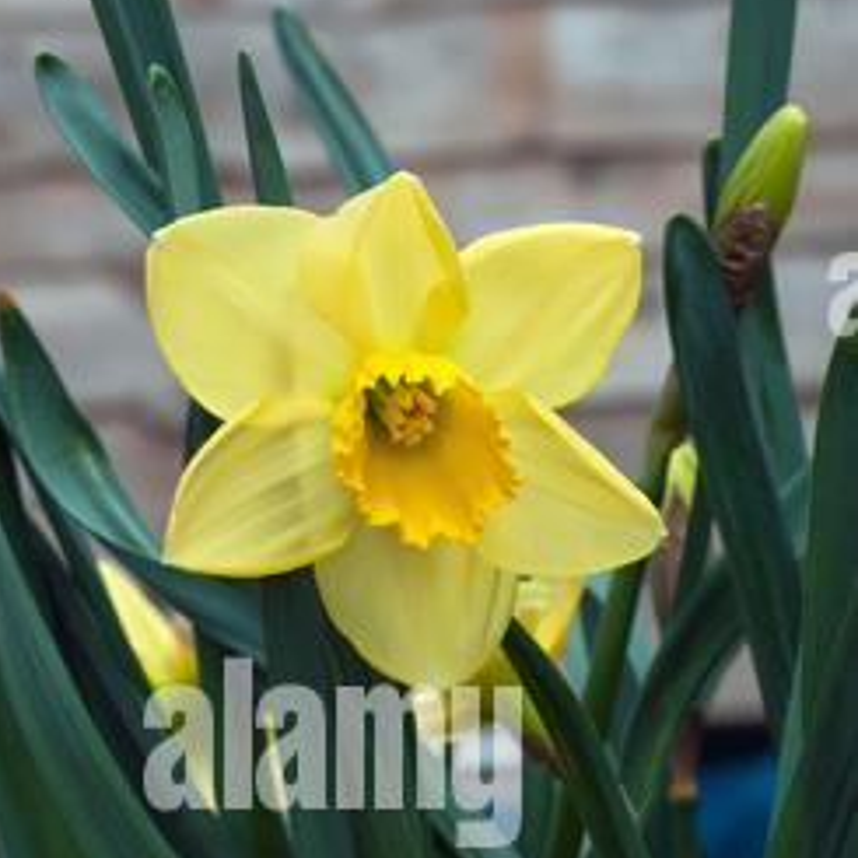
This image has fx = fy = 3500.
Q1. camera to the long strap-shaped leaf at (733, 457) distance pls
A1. ~548 millimeters

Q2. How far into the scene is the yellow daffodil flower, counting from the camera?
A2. ~524 millimeters

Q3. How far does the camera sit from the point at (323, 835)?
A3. ~533 millimeters

